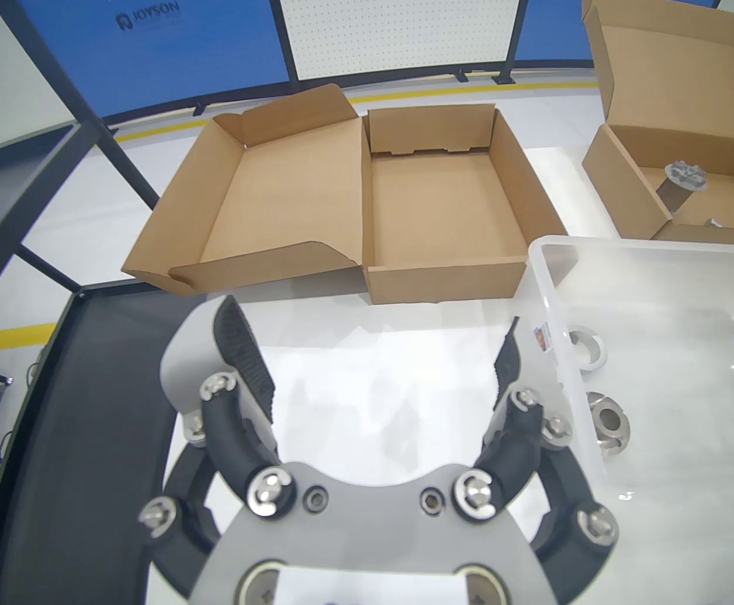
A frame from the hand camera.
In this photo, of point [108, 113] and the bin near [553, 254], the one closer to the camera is the bin near [553, 254].
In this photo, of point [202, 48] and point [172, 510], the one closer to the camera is point [172, 510].
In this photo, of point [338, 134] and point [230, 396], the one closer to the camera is point [230, 396].
